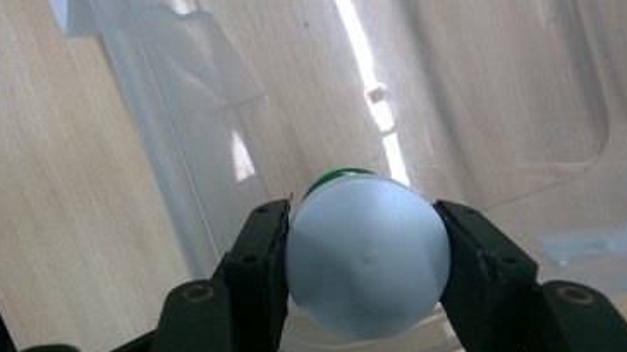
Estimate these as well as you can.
Say the depth of the bottle. No need to be exact.

roughly 3 in

Would a 0.6 in slot accommodate the bottle widthwise?

no

